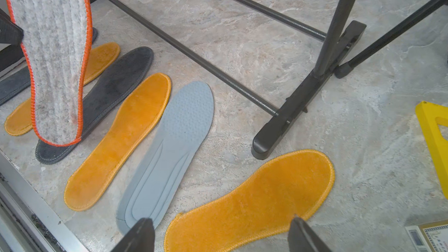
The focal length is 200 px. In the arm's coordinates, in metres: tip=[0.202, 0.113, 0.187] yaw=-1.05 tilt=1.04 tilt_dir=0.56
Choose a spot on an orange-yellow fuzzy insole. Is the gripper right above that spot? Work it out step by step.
Orange-yellow fuzzy insole: at (286, 189)
Where the gripper would land: (230, 242)
Error right in the image ≈ 0.075 m
Error up in the image ≈ 0.056 m
Image right, in the arm's axes = (cos(yaw), sin(yaw)) = (cos(-1.05), sin(-1.05)) = (0.498, -0.867)
Image up, in the arm's axes = (-sin(yaw), cos(yaw)) = (0.867, 0.498)
Move = error right * image right + error up * image up = 0.075 * (0.498, -0.867) + 0.056 * (0.867, 0.498) = (0.086, -0.037) m
New position = tip + move = (0.202, 0.113) + (0.086, -0.037) = (0.288, 0.076) m
Distance to move = sqrt(0.086^2 + (-0.037)^2) = 0.094 m
Lined up (within 0.02 m)? 0.094 >= 0.02, so no
